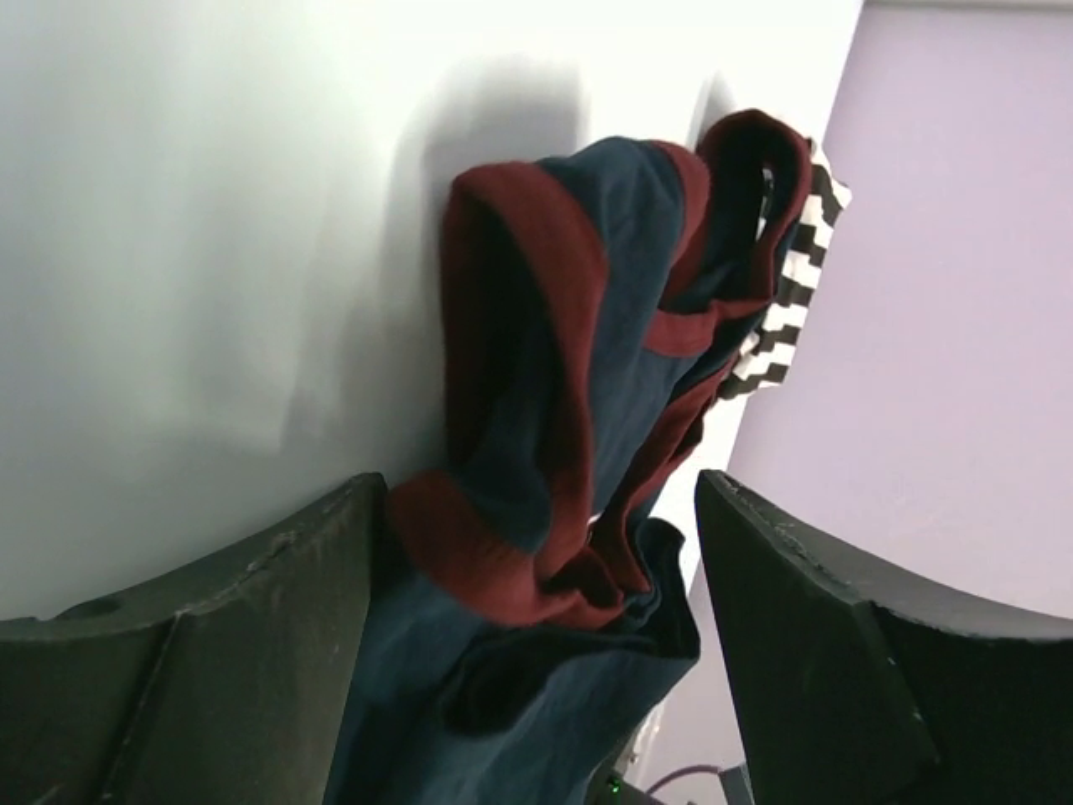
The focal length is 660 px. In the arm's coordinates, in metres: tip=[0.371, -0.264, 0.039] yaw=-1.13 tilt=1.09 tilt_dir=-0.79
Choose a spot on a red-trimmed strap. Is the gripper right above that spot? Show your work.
Red-trimmed strap: pixel (520, 420)
Spot straight below the gripper: (519, 473)
Gap right in the picture ≈ 0.006 m
Gap up in the picture ≈ 0.010 m
Picture right, in the arm's axes = (cos(yaw), sin(yaw)) = (cos(-1.13), sin(-1.13)) = (0.427, -0.904)
Picture up, in the arm's axes = (-sin(yaw), cos(yaw)) = (0.904, 0.427)
Move = gap right × picture right + gap up × picture up = 0.006 × (0.427, -0.904) + 0.010 × (0.904, 0.427) = (0.012, -0.001) m
Target = tip + move = (0.371, -0.264) + (0.012, -0.001) = (0.383, -0.265) m
Distance to move = √(0.012² + (-0.001)²) = 0.012 m
Lined up (within 0.02 m)? 0.012 < 0.02, so yes
